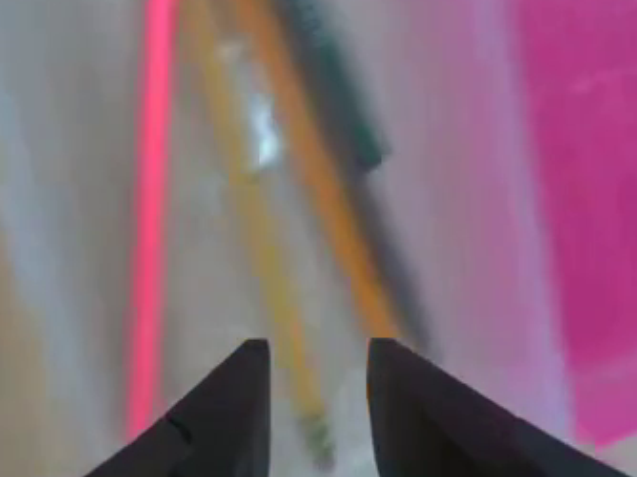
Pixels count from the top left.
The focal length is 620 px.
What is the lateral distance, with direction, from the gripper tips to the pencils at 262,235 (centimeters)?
left by 1.1
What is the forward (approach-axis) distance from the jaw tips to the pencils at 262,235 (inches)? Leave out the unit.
3.3
